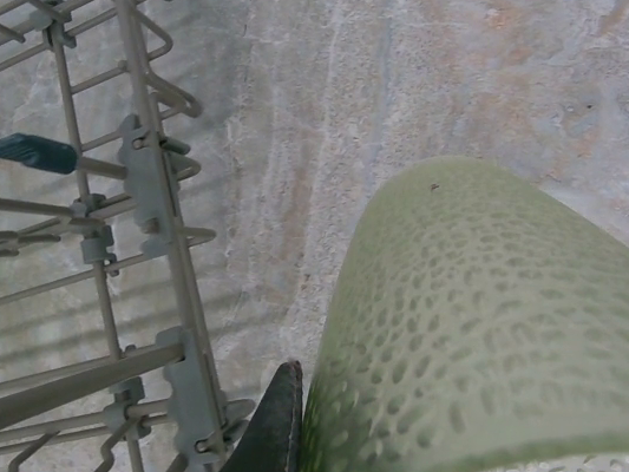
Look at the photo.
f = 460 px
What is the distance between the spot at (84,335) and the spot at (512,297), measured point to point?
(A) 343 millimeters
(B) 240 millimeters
B
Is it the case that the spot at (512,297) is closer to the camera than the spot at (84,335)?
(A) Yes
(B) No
A
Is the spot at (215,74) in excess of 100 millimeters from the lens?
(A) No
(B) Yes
B
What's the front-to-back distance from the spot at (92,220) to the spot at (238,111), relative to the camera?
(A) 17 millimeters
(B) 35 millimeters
B
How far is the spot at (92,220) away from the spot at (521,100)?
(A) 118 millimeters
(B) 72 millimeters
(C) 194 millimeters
C
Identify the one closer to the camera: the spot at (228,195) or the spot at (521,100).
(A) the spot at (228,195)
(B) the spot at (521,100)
B
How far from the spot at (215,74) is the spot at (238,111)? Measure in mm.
25 millimeters
